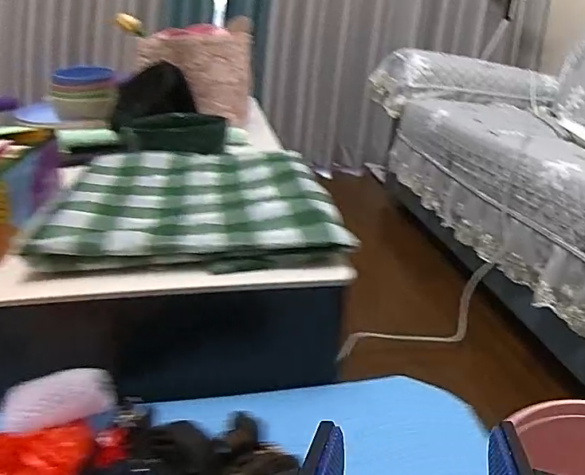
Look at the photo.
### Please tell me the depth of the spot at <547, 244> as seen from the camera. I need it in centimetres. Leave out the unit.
85.4

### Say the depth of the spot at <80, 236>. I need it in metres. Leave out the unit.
0.353

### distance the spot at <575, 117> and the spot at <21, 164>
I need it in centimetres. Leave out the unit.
175.5

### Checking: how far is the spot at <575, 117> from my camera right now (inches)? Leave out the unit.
61.4

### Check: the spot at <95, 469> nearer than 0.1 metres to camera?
no

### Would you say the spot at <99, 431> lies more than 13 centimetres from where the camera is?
yes

